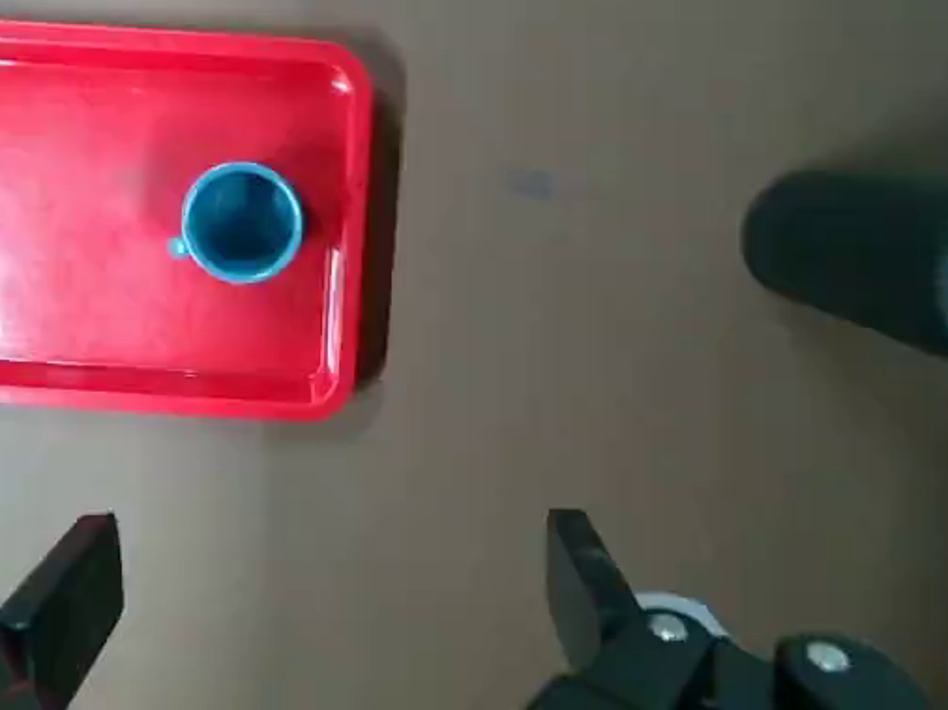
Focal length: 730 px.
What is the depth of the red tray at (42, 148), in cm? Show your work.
Real span ~ 26.2 cm
Edge pixels: (104, 407), (126, 29)
Span in pixels = sqrt((126 - 104)**2 + (407 - 29)**2) = 379 px
Depth = focal length * real span / span in pixels = 730 * 26.2 / 379 = 50.5 cm
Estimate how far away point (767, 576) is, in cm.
57.6
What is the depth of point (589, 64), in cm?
50.7
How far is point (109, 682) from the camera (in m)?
0.59
